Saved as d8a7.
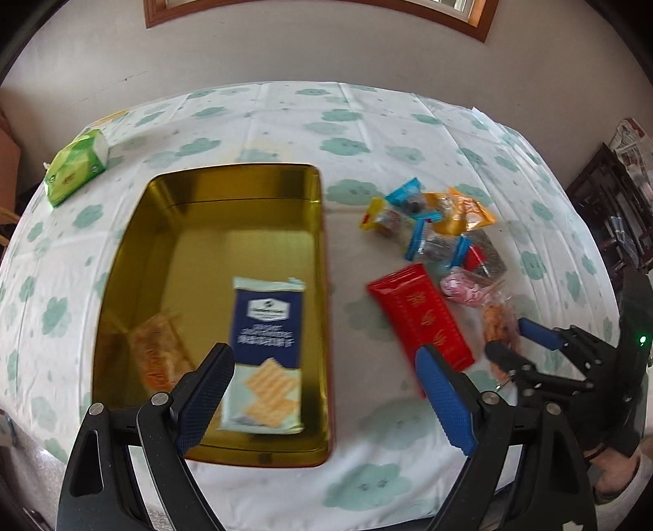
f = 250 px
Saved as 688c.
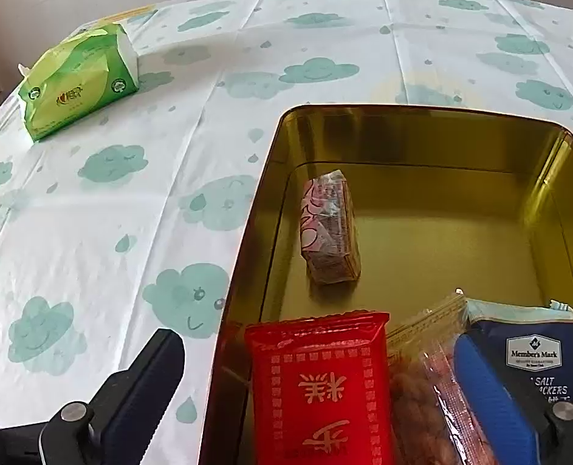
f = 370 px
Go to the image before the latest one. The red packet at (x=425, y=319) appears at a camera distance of 197 mm.
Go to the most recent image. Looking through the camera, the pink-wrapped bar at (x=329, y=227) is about 175 mm away.
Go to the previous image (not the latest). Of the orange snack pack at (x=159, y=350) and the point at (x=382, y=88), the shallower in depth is the orange snack pack at (x=159, y=350).
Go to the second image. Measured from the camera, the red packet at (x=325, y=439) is 122 mm away.
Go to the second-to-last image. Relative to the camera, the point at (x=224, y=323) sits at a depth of 193 mm.
